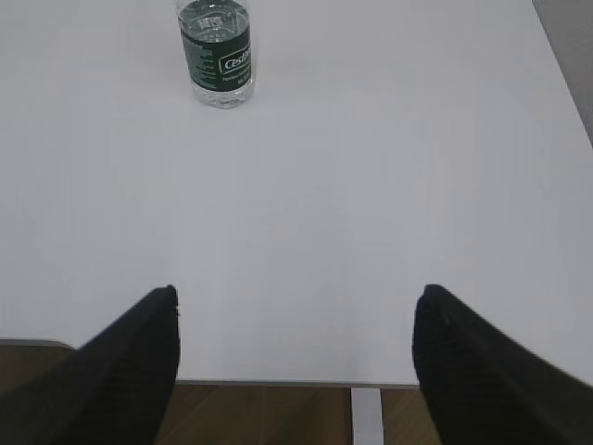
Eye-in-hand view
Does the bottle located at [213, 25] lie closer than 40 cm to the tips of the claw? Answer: yep
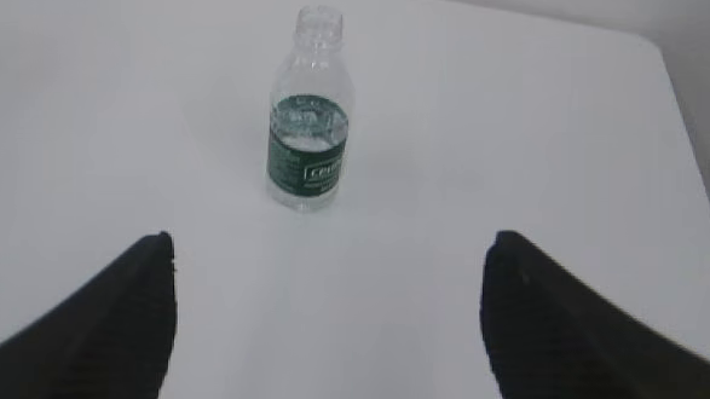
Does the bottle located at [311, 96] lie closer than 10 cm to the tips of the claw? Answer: nope
